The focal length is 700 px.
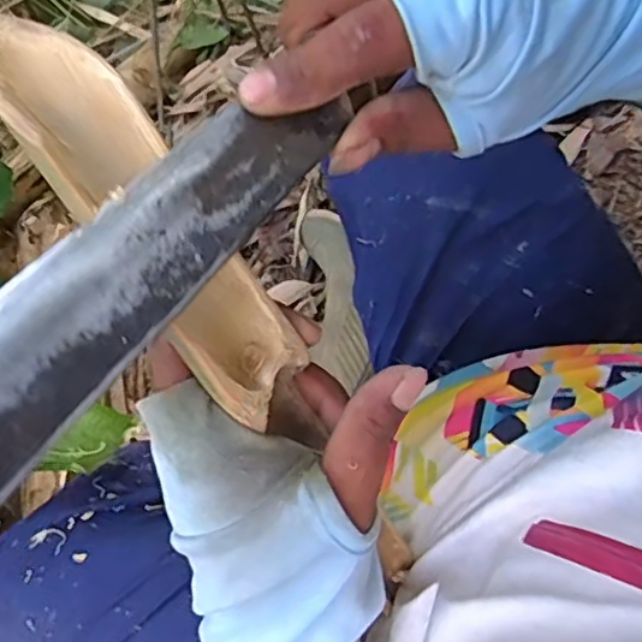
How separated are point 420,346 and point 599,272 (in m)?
0.13

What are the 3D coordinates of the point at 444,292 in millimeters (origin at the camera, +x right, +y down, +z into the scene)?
(83, -19, 476)

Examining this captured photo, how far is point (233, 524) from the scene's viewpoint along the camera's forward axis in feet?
0.79

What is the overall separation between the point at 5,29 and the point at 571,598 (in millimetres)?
261

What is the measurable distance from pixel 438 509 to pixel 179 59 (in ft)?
3.68

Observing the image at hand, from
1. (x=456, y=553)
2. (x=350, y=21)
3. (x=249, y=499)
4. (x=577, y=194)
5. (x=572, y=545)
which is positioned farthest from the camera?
(x=577, y=194)

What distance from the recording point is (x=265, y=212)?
0.22 meters

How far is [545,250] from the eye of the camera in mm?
453

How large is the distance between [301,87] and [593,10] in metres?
0.11

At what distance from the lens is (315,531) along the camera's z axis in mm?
245

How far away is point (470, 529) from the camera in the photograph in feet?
1.06

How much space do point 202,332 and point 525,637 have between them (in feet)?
0.52

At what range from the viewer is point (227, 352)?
10.03 inches

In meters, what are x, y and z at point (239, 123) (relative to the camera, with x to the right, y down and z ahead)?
(-0.026, -0.064, 0.225)

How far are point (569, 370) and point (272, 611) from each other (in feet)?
0.70

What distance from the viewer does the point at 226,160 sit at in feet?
0.72

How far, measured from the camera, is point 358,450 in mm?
254

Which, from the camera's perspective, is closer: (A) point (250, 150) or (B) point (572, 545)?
(A) point (250, 150)

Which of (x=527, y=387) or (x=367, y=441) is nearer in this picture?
(x=367, y=441)

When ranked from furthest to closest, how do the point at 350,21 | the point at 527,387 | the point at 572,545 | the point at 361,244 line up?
1. the point at 361,244
2. the point at 527,387
3. the point at 572,545
4. the point at 350,21

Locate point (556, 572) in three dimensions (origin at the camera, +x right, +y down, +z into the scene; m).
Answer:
(0.088, 0.094, 0.267)

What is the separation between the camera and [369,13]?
20.9cm

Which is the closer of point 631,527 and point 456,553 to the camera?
point 631,527
